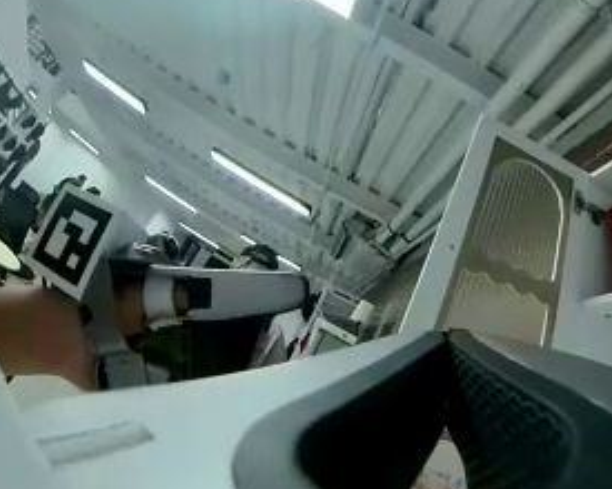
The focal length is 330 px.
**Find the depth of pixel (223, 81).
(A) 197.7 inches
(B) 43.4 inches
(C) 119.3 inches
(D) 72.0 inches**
(C)

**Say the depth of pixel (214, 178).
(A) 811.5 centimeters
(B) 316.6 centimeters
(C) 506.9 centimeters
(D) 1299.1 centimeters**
(C)

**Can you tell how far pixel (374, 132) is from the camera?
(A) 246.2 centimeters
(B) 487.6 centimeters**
(A)

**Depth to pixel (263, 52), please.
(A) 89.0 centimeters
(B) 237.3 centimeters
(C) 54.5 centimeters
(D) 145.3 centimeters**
(B)

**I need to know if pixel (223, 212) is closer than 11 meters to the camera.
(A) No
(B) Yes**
(B)

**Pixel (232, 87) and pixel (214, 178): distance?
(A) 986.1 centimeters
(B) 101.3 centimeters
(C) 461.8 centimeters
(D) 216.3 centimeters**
(D)

